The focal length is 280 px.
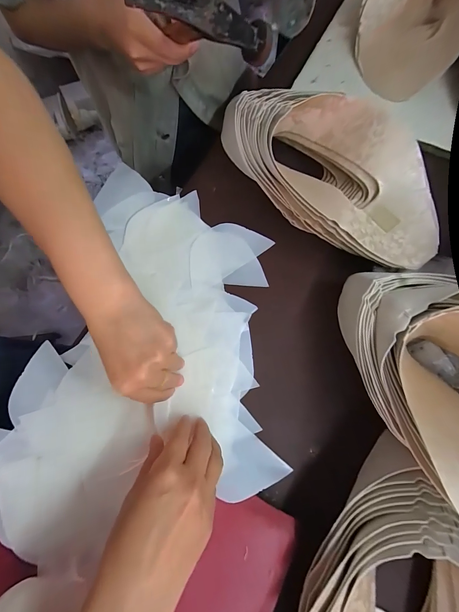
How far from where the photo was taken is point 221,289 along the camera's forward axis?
35.7 centimetres

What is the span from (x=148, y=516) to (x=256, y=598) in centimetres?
14.9

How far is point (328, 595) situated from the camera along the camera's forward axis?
0.226 meters

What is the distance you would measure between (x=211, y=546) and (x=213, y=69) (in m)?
0.729

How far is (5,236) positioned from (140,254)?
1.110m

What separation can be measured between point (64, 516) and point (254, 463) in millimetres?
187

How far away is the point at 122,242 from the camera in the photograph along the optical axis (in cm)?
35.8

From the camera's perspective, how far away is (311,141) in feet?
1.256

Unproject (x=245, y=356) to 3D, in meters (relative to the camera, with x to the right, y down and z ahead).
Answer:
(0.018, 0.059, 0.334)

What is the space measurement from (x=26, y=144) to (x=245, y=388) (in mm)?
308

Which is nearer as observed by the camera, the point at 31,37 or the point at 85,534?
the point at 85,534

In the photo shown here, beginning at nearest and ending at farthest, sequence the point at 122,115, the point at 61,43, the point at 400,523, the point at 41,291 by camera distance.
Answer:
the point at 400,523 → the point at 61,43 → the point at 122,115 → the point at 41,291

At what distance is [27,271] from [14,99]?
1155 mm

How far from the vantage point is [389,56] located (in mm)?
438

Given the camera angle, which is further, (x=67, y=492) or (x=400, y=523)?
(x=67, y=492)

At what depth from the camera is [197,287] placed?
0.356m

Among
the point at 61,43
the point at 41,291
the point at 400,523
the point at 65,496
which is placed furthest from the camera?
the point at 41,291

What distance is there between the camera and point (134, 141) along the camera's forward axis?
627 millimetres

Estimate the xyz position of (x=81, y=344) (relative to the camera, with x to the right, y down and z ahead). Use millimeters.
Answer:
(-178, 46, 328)

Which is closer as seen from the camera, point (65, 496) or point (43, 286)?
point (65, 496)

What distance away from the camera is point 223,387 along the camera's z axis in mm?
325

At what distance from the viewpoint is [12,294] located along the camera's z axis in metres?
1.062

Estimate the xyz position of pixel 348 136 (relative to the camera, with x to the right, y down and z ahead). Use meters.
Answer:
(0.147, -0.213, 0.347)
